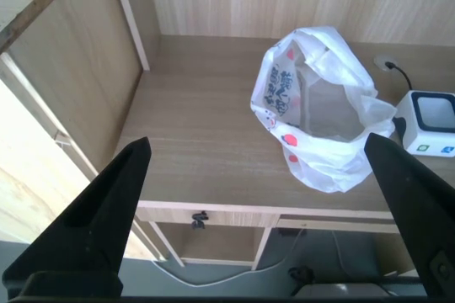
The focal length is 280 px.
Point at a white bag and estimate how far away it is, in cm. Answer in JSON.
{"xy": [318, 108], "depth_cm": 59.0}
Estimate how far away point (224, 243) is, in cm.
102.8
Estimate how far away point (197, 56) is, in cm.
68.3
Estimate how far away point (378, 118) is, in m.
0.509
